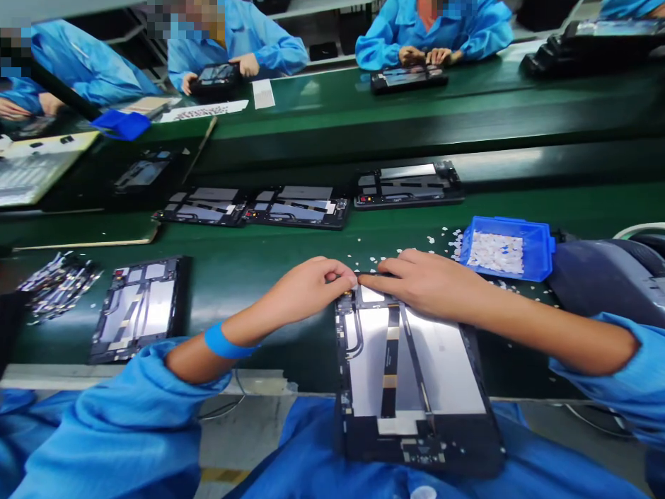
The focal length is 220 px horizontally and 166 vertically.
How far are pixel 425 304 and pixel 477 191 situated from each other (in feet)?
1.421

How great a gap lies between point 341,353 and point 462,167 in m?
0.585

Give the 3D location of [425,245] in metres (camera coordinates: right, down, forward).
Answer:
(0.194, -0.011, 0.460)

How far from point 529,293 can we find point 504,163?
41.5 centimetres

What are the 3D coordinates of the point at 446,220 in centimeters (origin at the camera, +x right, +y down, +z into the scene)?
(25.3, -8.5, 48.3)

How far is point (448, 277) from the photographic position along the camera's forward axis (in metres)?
0.224

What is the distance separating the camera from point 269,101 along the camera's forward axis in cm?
86.1

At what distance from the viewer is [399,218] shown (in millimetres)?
497

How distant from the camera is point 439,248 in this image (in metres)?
0.451

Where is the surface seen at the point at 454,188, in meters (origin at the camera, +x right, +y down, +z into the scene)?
(0.282, -0.185, 0.505)

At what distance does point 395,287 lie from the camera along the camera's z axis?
244 mm

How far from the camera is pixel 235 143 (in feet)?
2.579

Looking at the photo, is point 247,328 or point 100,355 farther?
point 100,355

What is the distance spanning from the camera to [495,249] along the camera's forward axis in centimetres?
42.5

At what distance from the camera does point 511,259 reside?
41.0 centimetres

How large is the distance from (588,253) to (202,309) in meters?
0.713

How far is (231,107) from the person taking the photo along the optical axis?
0.871 meters

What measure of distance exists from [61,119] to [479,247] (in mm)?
1723

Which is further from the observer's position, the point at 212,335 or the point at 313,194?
the point at 313,194

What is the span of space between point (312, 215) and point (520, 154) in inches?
22.27

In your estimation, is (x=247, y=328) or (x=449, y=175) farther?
(x=449, y=175)
